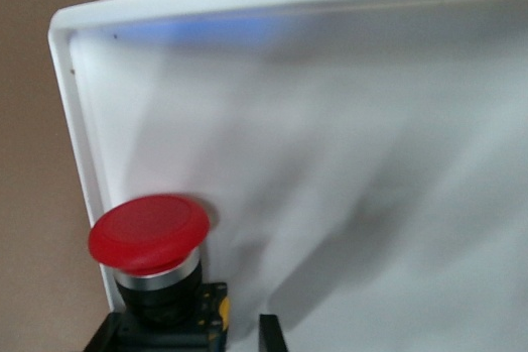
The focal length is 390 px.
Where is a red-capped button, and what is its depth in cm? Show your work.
Location: (145, 236)
Opposite edges: (89, 249), (208, 220)
Size in pixels = √((208 - 89)² + (249 - 220)²) = 122 px
Real size ≈ 3.9 cm
Depth = focal length · real size / size in pixels = 390 · 3.9 / 122 = 12.5 cm
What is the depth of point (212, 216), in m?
0.151
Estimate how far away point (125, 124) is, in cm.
14.0
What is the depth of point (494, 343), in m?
0.158
